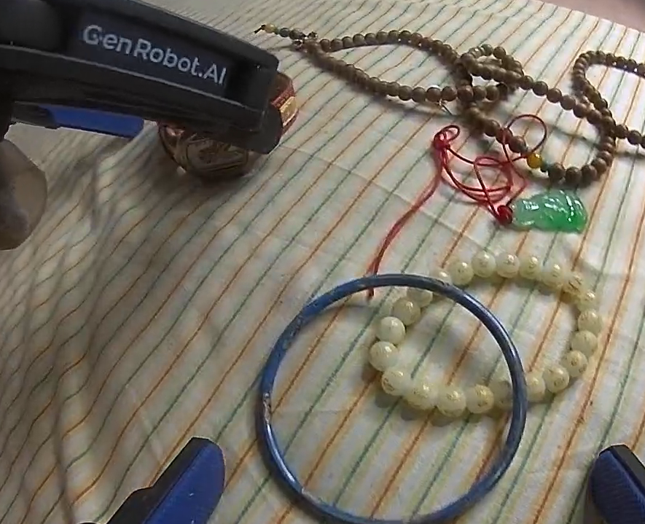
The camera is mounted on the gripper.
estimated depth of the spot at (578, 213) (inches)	5
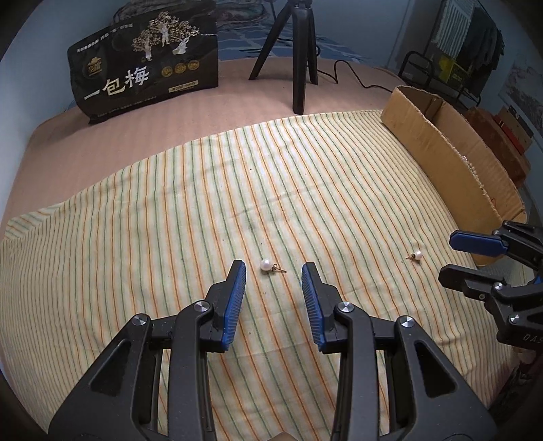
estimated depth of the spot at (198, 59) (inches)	9
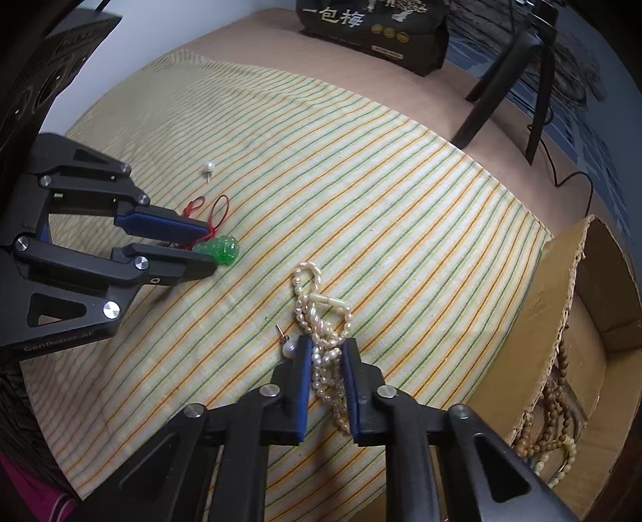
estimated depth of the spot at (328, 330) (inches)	5
